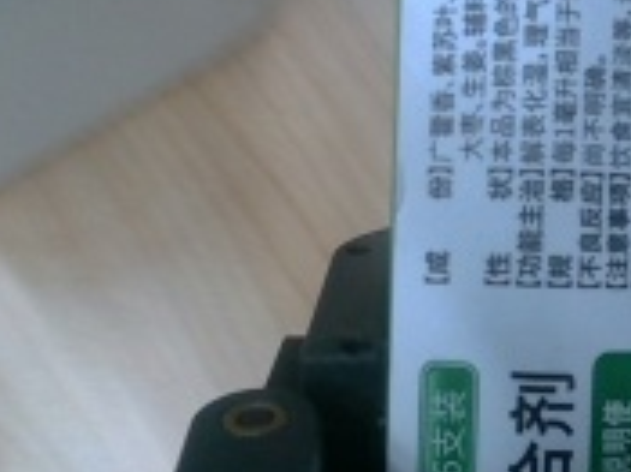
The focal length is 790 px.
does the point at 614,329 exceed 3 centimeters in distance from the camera yep
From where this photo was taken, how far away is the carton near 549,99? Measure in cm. About 7 centimeters.
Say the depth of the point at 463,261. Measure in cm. 7 centimeters or so.
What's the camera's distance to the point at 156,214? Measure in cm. Somewhere near 29 centimeters.
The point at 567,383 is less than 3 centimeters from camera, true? nope
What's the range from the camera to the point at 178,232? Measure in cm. Roughly 29 centimeters.
